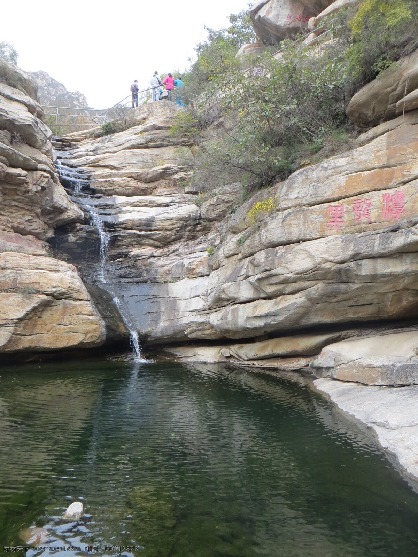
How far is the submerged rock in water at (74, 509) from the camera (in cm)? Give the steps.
Edge pixels: (65, 510), (83, 510)
Physical size ≈ 20.6 cm
Size in pixels = 83 - 65 = 18 px
Focal length ≈ 370 px
Depth = focal length * physical size / size in pixels = 370 * 20.6 / 18 = 423.4 cm
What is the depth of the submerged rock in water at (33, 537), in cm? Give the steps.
Edge pixels: (18, 534), (49, 534)
Physical size ≈ 31.5 cm
Size in pixels = 49 - 18 = 31 px
Depth = focal length * physical size / size in pixels = 370 * 31.5 / 31 = 376.0 cm
